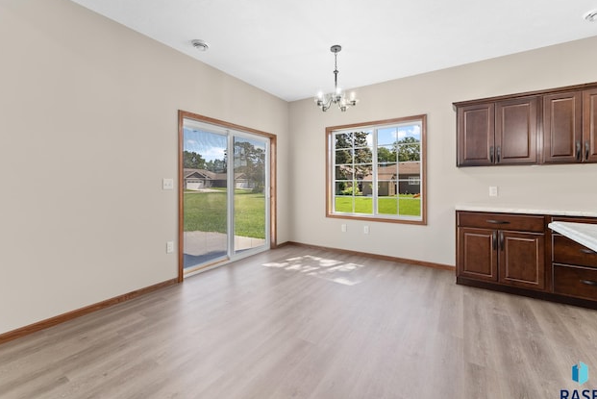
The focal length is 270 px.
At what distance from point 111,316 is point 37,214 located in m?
1.12

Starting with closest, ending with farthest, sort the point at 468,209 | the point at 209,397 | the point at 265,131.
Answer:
1. the point at 209,397
2. the point at 468,209
3. the point at 265,131

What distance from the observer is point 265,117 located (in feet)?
16.3

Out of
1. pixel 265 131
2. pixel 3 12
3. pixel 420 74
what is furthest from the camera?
pixel 265 131

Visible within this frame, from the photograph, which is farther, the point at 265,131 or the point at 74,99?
the point at 265,131

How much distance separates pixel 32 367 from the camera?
1.86 metres

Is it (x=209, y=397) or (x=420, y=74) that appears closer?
(x=209, y=397)

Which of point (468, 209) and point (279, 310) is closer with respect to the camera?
point (279, 310)

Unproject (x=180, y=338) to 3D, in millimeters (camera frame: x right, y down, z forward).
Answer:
(-963, 1134, 2208)

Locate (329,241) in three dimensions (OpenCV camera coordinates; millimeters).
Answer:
(580, 795, 5142)

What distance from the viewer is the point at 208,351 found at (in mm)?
2045

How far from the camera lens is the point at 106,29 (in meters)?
2.74

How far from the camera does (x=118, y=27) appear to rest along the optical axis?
285cm

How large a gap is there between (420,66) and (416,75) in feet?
0.91

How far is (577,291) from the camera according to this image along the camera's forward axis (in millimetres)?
2791

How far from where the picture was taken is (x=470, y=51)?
11.5 feet

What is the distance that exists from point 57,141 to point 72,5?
129 centimetres

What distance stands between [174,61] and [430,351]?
13.3 feet

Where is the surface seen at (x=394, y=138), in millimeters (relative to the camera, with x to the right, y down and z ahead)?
(1593, -1006, 4530)

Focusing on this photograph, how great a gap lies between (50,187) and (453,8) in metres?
4.10

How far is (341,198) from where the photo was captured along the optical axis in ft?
16.9

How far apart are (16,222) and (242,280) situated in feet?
7.42

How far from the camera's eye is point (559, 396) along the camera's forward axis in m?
1.61
